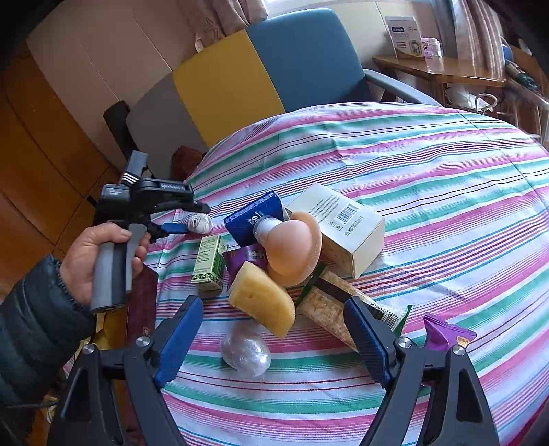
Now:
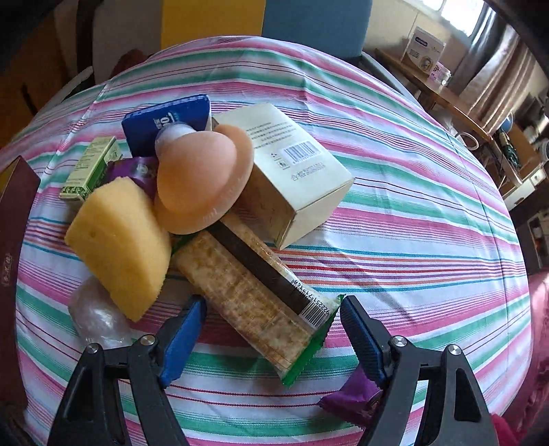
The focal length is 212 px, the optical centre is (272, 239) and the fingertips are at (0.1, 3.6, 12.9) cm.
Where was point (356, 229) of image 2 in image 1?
[405, 246]
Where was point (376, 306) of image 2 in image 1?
[432, 297]
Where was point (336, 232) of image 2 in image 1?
[391, 254]
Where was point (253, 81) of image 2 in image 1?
[297, 158]
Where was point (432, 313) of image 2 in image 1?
[483, 287]
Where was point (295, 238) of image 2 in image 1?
[363, 268]
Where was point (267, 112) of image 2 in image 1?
[318, 191]
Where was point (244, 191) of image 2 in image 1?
[321, 251]
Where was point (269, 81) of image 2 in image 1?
[309, 153]
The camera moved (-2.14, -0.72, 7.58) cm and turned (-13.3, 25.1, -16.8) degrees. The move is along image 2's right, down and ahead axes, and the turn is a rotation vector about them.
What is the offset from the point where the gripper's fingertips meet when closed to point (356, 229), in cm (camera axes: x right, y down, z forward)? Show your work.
Same point in image 1: (405, 246)
Lens distortion: too large to triangulate
Estimated depth ≈ 16.3 cm
Right of the camera ≈ 6.8 cm
Down from the camera ≈ -0.9 cm
From the fingertips = (right, down, depth) - fingertips = (6.8, -0.9, 16.3) - (0.1, 3.6, 12.9) = (6.7, -4.5, 3.4) cm
Between the fingers? no
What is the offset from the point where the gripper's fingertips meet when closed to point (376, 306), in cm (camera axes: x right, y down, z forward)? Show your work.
Same point in image 1: (432, 297)
Lens distortion: too large to triangulate
Estimated depth ≈ 13.7 cm
Right of the camera ≈ 7.7 cm
Down from the camera ≈ 5.0 cm
From the fingertips = (right, down, depth) - fingertips = (7.7, 5.0, 13.7) - (0.1, 3.6, 12.9) = (7.6, 1.4, 0.8) cm
Between the fingers? no
